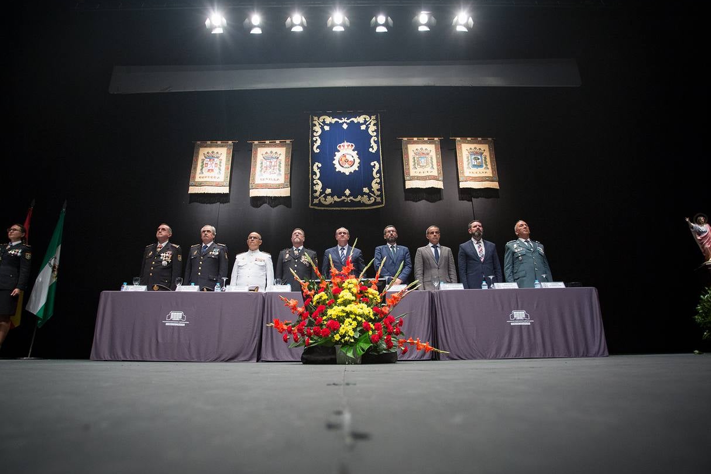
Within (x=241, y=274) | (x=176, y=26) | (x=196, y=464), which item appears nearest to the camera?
(x=196, y=464)

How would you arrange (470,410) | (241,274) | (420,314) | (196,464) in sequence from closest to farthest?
(196,464) → (470,410) → (420,314) → (241,274)

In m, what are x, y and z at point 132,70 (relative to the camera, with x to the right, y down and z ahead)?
(-3.17, -2.37, 5.45)

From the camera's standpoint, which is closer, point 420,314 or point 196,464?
point 196,464

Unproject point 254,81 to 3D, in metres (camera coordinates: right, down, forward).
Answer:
(-1.45, -2.24, 5.54)

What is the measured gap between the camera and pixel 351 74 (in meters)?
5.58

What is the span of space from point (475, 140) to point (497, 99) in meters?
0.79

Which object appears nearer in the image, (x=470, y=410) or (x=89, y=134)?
(x=470, y=410)

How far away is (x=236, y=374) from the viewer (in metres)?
1.34

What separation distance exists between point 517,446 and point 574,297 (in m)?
3.31

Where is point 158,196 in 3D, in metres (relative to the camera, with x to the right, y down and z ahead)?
(-2.63, -0.54, 5.12)

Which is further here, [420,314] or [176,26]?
[176,26]

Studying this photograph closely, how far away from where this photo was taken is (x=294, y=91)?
18.4 ft

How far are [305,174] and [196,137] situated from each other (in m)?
1.64

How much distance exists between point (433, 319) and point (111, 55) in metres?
5.54

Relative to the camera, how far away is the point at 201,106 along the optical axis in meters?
5.53

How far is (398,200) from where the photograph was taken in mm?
5223

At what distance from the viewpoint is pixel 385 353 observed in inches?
90.6

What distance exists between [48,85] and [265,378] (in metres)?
6.22

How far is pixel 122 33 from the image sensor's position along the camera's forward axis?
508cm

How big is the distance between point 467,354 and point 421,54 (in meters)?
4.28

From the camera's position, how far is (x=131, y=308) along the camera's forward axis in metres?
3.21

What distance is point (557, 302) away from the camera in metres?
3.23
